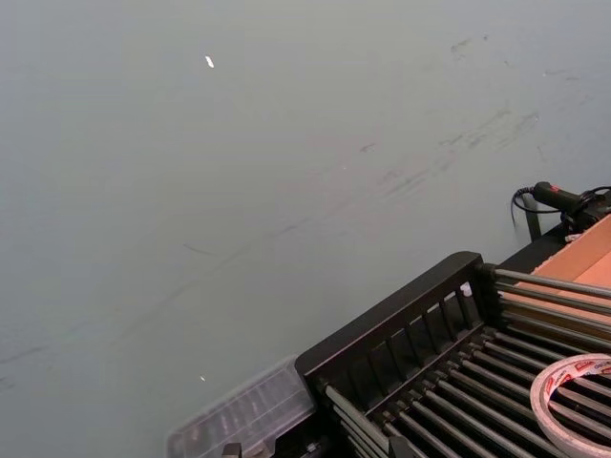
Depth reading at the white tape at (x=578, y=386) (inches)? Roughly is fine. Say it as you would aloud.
Twelve inches.
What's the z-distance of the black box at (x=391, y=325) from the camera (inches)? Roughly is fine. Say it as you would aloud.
Sixteen inches.
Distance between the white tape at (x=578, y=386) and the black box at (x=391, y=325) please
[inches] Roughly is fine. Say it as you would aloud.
Six inches.
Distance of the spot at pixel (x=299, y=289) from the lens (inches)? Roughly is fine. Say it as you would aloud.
Twenty inches.
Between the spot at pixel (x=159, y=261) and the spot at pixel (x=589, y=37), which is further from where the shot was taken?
The spot at pixel (x=589, y=37).
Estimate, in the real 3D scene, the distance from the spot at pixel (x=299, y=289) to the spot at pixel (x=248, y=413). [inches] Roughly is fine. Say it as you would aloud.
Six inches.
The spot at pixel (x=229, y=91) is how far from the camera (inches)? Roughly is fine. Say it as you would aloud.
Sixteen inches.
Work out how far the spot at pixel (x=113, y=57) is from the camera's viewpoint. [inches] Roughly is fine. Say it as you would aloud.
Fourteen inches.
